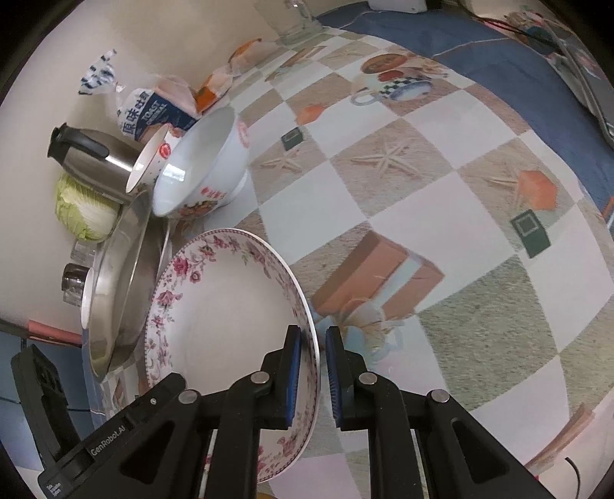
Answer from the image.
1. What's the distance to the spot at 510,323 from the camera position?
About 3.4 inches
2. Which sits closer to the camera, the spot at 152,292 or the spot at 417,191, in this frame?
The spot at 417,191
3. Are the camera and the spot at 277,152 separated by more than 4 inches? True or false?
True
